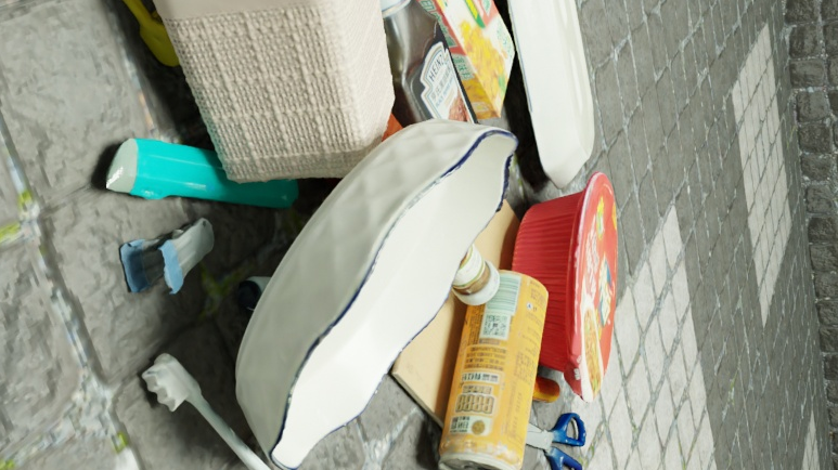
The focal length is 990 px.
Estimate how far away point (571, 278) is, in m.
0.811
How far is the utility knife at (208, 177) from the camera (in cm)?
50.4
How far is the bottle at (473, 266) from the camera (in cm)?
64.4
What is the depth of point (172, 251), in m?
0.461
